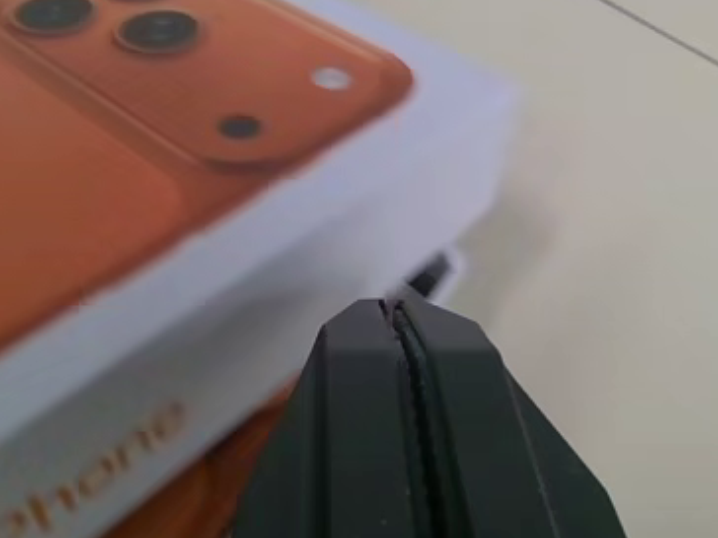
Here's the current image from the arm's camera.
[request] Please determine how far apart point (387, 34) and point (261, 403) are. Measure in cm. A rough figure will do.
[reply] about 7 cm
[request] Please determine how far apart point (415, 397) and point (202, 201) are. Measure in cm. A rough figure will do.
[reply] about 5 cm
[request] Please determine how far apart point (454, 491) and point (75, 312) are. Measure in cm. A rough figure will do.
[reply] about 5 cm
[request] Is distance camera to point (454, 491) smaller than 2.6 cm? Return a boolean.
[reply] false
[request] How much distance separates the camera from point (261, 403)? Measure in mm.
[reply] about 113 mm
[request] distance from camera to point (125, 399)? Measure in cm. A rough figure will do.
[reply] about 9 cm
